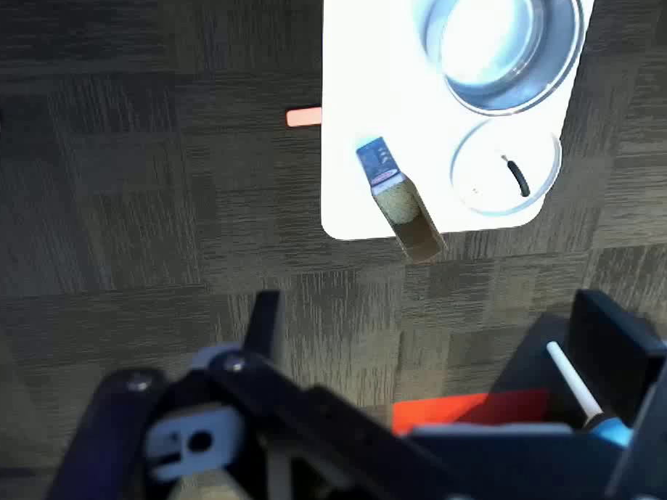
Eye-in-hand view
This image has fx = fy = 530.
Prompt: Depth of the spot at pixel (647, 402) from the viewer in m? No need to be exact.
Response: About 0.1 metres.

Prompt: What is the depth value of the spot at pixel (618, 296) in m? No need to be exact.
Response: About 1.8 metres.

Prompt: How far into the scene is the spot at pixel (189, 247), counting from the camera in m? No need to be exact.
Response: About 1.5 metres.

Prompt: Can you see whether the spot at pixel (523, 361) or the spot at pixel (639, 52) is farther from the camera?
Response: The spot at pixel (523, 361).

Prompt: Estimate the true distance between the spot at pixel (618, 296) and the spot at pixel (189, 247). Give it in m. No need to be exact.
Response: About 1.4 metres.

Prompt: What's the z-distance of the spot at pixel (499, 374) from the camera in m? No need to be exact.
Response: About 1.9 metres.

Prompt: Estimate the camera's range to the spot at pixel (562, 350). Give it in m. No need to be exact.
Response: About 1.9 metres.

